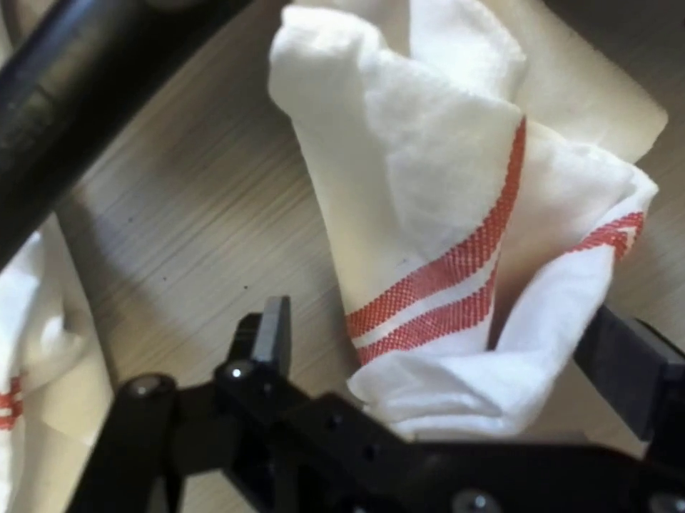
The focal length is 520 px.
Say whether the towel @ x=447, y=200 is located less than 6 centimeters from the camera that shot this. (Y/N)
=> N
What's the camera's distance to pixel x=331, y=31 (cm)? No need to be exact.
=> 12 centimeters
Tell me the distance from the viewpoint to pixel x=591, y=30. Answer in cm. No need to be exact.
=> 18 centimeters
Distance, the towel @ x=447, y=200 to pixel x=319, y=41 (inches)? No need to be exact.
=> 2 inches
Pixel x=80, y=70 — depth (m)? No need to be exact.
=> 0.11 meters
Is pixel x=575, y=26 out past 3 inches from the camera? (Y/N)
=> Y
